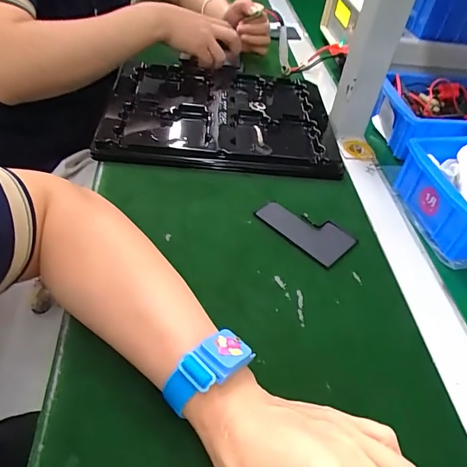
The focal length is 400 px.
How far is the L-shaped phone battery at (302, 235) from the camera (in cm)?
41.0
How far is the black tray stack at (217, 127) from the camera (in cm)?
52.7
